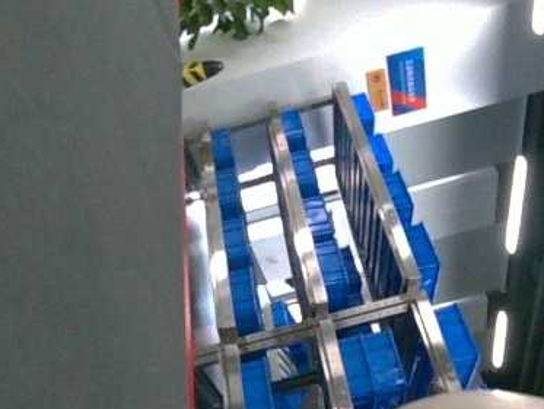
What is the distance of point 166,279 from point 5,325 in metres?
0.41

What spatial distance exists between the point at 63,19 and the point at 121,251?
27.1 centimetres

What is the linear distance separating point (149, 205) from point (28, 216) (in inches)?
13.74

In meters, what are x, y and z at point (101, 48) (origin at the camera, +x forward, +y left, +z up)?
(0.825, 0.225, 0.204)

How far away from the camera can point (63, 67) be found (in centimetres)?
66.6

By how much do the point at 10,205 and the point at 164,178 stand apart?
0.50 metres

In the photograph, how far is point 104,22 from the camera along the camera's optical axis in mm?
870

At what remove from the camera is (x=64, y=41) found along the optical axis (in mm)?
690

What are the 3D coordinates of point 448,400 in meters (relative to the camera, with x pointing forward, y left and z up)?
(0.090, -0.028, -0.031)

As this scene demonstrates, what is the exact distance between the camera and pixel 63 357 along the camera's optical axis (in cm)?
46.6

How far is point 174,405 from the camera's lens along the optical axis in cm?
68.9

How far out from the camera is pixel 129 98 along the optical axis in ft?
2.90

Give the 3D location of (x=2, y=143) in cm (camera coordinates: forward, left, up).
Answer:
(48.1, 20.9, 4.6)

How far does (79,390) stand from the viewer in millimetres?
473

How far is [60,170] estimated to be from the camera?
1.885 feet

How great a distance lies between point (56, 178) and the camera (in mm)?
560

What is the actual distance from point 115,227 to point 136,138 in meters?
0.23

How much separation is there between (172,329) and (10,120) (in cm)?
36.1
